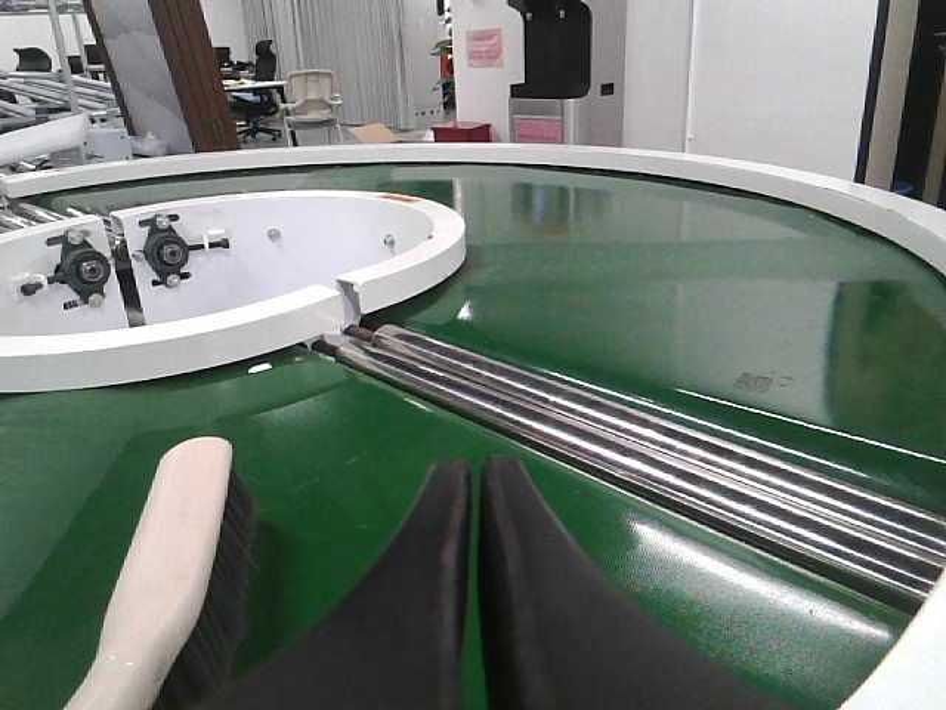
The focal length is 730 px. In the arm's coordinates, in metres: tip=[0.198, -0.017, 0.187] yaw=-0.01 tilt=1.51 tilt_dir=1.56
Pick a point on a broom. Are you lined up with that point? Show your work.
Broom: pixel (164, 568)
Spot straight below the gripper: below the image
Offset right in the image ~ -0.123 m
Offset up in the image ~ 0.128 m
Image right, in the arm's axes = (cos(yaw), sin(yaw)) = (cos(-0.01), sin(-0.01)) = (1.000, -0.010)
Image up, in the arm's axes = (-sin(yaw), cos(yaw)) = (0.010, 1.000)
Move = offset right * image right + offset up * image up = -0.123 * (1.000, -0.010) + 0.128 * (0.010, 1.000) = (-0.122, 0.129) m
Goal = tip + move = (0.198, -0.017) + (-0.122, 0.129) = (0.076, 0.112) m
Length of the move = sqrt((-0.122)**2 + 0.129**2) = 0.178 m
Lined up (within 0.02 m)? 0.178 >= 0.02, so no
